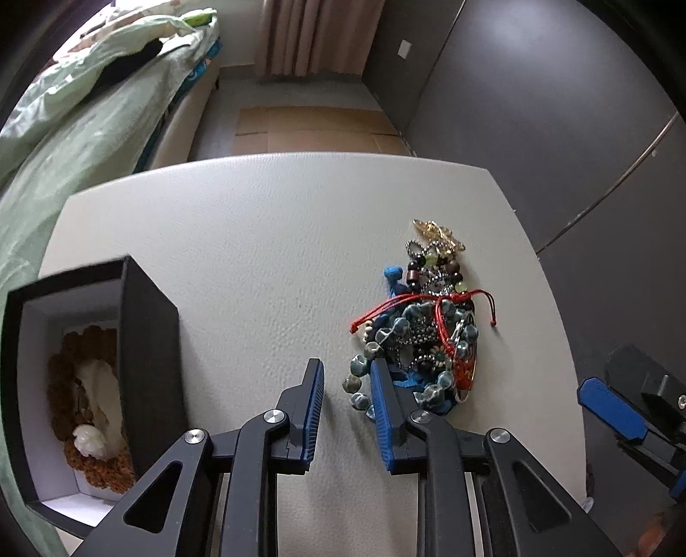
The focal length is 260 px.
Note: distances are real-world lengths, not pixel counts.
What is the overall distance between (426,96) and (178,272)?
3.343 feet

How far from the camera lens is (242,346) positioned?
0.12 meters

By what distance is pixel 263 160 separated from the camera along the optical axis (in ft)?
0.58

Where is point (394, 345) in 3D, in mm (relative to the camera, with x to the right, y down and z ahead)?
(24, 23, 125)

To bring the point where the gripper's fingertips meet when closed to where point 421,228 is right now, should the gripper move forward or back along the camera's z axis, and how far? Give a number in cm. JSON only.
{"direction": "forward", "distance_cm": 4.3}

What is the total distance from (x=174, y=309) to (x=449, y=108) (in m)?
0.92

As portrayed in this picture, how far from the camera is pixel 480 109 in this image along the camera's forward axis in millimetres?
528

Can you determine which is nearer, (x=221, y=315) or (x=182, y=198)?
(x=221, y=315)

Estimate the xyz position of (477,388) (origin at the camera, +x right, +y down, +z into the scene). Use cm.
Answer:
(8.0, 5.5, 14.0)

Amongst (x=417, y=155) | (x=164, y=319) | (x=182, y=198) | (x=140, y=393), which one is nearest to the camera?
(x=140, y=393)

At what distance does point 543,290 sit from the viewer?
180 millimetres

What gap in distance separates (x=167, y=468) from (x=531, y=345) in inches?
8.47

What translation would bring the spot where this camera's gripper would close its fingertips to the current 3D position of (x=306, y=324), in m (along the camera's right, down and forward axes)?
(-0.020, -0.021, 0.006)

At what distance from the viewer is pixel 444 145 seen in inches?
28.54

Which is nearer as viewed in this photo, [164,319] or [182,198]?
[164,319]

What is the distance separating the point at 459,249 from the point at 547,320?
0.330 ft

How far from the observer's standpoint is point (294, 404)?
8.5cm

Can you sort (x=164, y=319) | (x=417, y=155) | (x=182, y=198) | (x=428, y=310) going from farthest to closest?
(x=417, y=155), (x=182, y=198), (x=428, y=310), (x=164, y=319)

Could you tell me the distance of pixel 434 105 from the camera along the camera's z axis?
2.308 feet

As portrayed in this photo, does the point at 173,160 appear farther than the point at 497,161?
No

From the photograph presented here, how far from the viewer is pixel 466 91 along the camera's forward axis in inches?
21.54

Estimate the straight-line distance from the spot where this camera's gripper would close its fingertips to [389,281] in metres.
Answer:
0.06

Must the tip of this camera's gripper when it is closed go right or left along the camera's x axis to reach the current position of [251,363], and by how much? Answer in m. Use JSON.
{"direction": "left", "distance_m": 0.047}

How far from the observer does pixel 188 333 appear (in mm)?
121

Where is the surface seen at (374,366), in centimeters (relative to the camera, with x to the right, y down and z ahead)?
(1.2, 2.9, 11.0)

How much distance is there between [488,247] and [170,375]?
0.736 feet

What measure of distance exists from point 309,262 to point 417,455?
0.12m
